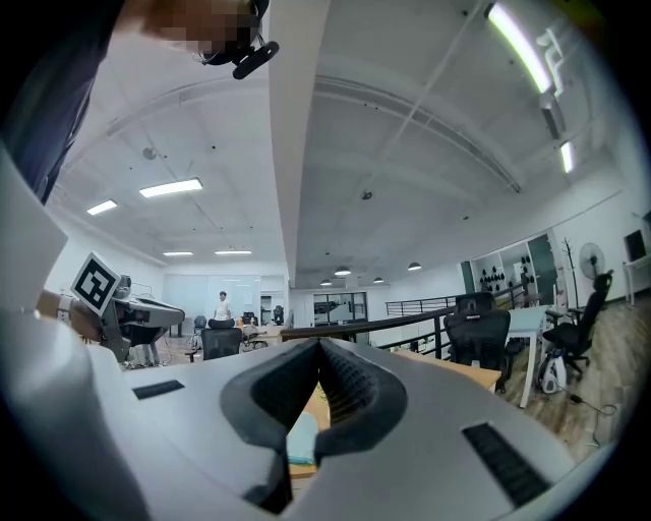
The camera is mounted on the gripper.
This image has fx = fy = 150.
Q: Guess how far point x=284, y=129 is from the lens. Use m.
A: 0.725 m.
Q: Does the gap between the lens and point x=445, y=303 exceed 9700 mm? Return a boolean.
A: False
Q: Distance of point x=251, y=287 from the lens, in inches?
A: It's 194.6 in away.
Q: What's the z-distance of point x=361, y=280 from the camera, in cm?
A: Point x=361, y=280 sits about 695.4 cm away.
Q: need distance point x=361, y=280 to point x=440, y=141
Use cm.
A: Looks like 588.5 cm.
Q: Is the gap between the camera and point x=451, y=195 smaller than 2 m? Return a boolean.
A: False
